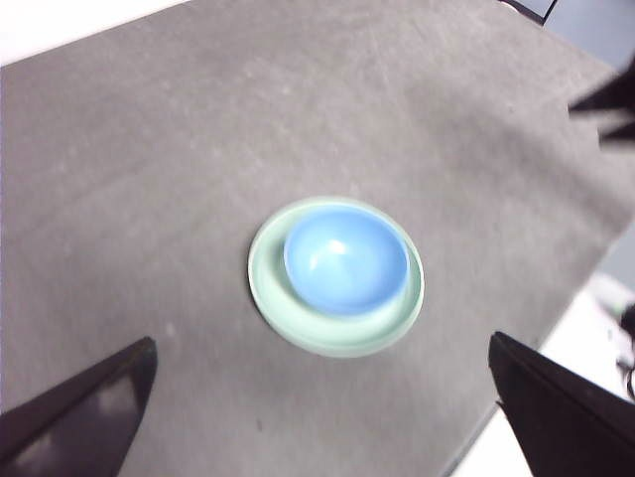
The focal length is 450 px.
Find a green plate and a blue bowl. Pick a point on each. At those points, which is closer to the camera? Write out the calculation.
Green plate: at (360, 335), depth ≈ 48.8 cm
Blue bowl: at (347, 262), depth ≈ 54.0 cm
Compare the depths: 48.8 < 54.0
Closer: green plate
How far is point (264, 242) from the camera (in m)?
0.526
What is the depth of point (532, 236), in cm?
61.1
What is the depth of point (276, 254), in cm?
52.7
